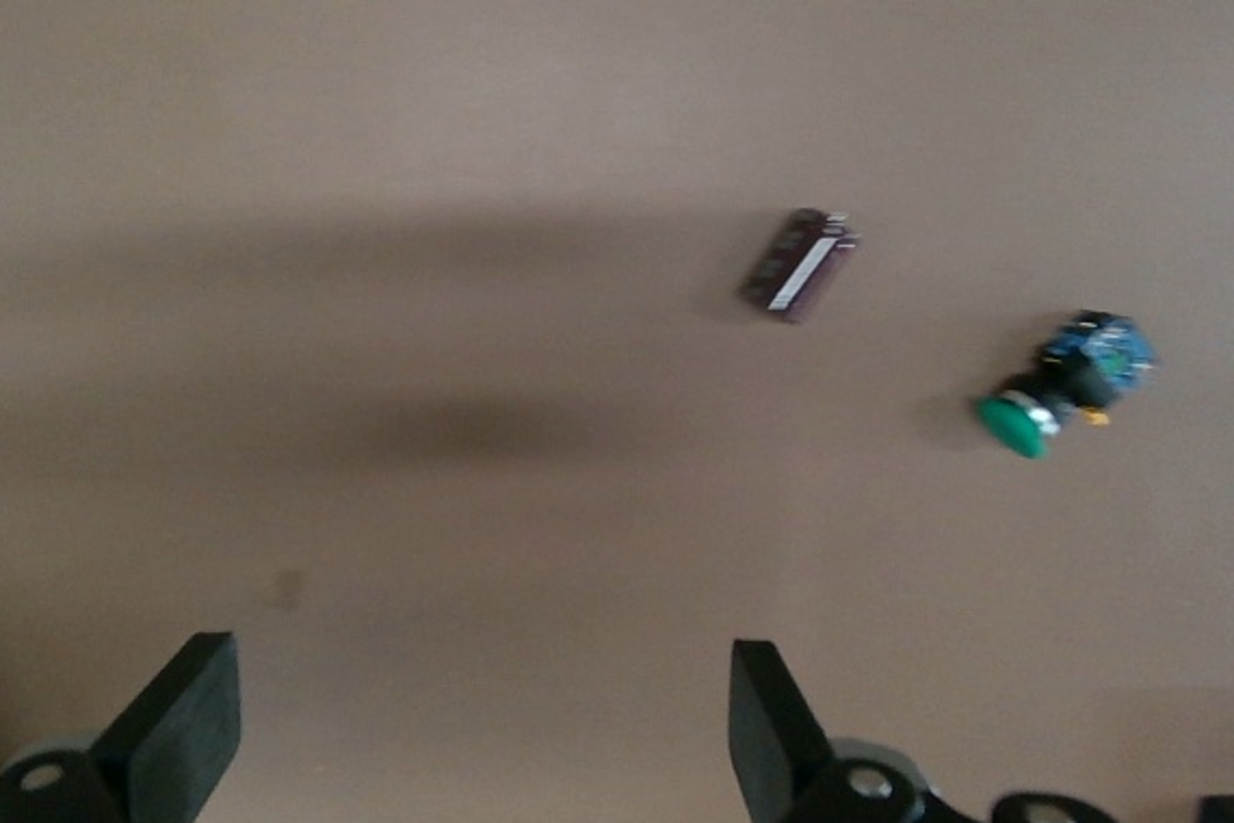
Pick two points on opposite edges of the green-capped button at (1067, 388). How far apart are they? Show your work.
Actual size ≈ 8.5 cm
Endpoints: (1003, 446), (1135, 327)
Size in the image = √((1135 − 1003)² + (446 − 327)²) = 178 px
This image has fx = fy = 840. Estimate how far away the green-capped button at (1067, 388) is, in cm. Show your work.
Distance from the camera = focal length × actual size ÷ size in the image = 840 × 8.5 ÷ 178 = 40.1 cm
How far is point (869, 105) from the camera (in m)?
0.404
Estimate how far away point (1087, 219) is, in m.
0.421
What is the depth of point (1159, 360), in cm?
44.0
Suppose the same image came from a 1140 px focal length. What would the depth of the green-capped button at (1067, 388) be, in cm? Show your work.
Distance from the camera = focal length × actual size ÷ size in the image = 1140 × 8.5 ÷ 178 = 54.4 cm
